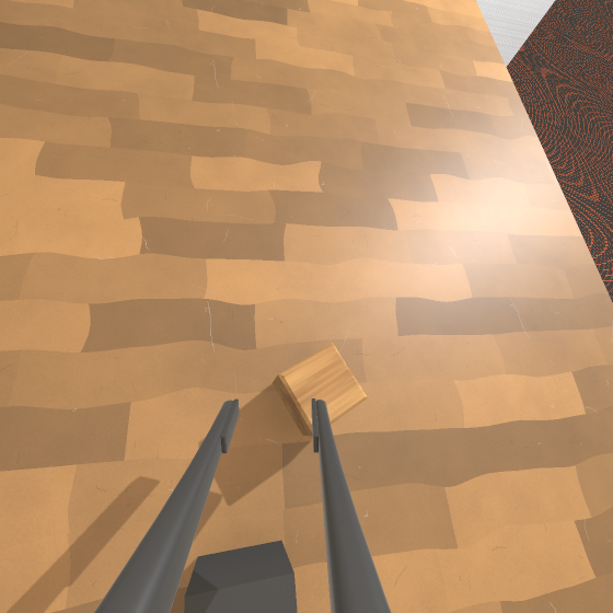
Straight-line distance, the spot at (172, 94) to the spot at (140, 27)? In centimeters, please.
6.8
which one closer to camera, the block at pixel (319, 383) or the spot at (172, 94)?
block at pixel (319, 383)
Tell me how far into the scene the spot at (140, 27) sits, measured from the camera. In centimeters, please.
22.8
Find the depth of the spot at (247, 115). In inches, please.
8.6
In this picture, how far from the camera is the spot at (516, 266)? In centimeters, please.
21.6
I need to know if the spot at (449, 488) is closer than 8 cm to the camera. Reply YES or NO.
NO
